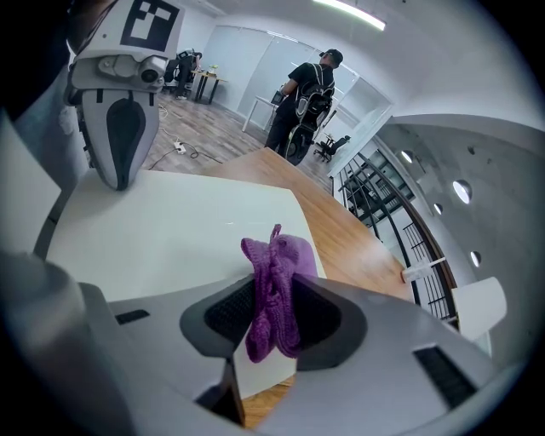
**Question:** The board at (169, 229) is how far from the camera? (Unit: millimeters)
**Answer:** 103 millimeters

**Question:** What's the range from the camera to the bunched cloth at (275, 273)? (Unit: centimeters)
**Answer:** 9.8 centimeters

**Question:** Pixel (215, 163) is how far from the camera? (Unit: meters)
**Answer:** 1.433 meters

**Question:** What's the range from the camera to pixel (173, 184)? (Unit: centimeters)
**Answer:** 13.1 centimeters

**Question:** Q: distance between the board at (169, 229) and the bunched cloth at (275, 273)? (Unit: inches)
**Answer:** 4.2 inches

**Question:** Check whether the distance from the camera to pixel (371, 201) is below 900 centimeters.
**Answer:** Yep

